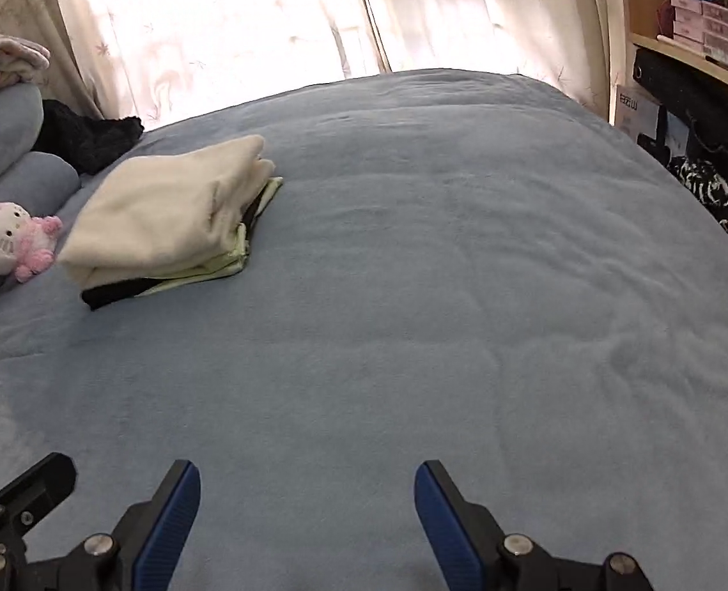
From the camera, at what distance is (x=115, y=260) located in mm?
439

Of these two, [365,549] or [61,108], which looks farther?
[61,108]

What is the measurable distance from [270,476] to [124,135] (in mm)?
1223

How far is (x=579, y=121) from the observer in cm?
75.5

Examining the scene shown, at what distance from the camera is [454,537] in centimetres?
8.1

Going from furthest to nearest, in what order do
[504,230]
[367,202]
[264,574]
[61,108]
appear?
[61,108] → [367,202] → [504,230] → [264,574]

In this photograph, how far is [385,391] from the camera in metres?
0.316

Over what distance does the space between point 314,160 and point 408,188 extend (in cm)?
20.4

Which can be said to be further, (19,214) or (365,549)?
(19,214)

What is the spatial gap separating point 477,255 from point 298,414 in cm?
26.8

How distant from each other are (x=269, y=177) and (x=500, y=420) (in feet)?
1.675

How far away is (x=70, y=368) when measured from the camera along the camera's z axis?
0.380 meters

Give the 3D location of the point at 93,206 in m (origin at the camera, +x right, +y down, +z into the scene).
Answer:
(-0.398, -0.154, 0.483)

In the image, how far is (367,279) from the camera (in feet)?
1.393

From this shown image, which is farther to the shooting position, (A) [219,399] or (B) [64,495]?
(A) [219,399]

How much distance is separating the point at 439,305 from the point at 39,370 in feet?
1.670

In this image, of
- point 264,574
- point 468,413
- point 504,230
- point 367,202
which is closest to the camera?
point 264,574

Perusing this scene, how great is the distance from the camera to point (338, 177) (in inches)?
24.22

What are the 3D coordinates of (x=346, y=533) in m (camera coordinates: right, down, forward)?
(-0.008, 0.156, 0.224)

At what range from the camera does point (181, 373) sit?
13.90 inches

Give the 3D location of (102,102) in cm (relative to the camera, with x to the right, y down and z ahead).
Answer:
(-91.7, -78.1, 110.0)

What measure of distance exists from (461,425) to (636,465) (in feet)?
0.508

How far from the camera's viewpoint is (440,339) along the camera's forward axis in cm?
35.3
